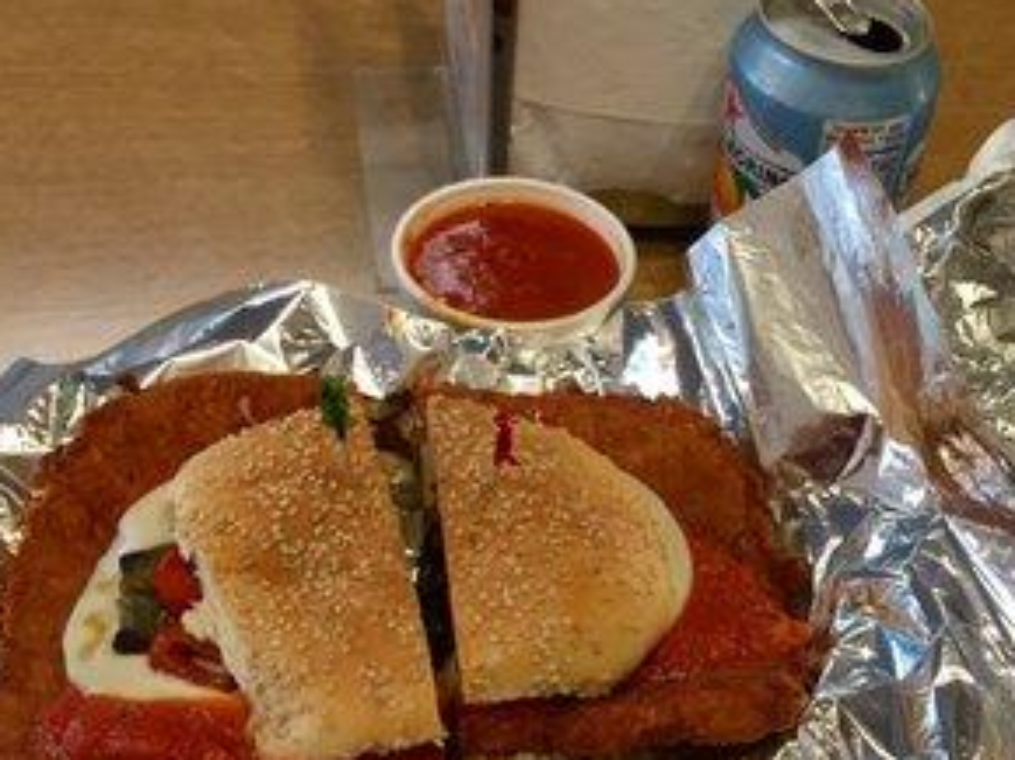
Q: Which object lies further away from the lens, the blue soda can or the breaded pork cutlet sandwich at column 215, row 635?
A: the blue soda can
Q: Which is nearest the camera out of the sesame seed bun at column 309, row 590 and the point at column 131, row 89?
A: the sesame seed bun at column 309, row 590
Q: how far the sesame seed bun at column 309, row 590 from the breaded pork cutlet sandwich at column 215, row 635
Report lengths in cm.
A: 2.5 centimetres
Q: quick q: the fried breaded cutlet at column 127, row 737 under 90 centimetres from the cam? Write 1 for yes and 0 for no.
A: 1
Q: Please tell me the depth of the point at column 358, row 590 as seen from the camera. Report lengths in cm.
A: 64.2 centimetres
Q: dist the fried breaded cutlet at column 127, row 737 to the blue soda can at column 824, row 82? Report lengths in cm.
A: 27.3 centimetres
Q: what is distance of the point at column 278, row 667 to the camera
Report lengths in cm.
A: 62.6 centimetres
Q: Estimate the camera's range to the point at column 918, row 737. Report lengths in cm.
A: 65.6 centimetres
